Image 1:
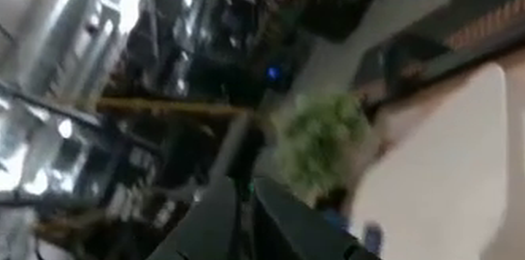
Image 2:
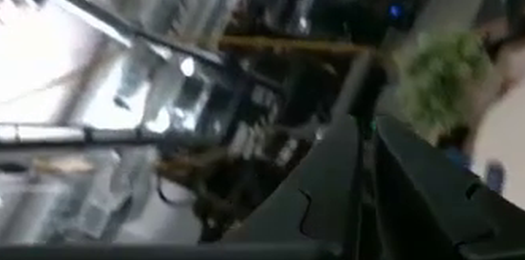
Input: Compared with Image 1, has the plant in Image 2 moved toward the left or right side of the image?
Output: right
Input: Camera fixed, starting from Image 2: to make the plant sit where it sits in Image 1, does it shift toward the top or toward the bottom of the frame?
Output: toward the bottom
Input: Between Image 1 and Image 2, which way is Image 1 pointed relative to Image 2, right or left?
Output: right
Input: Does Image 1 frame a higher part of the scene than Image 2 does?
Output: yes
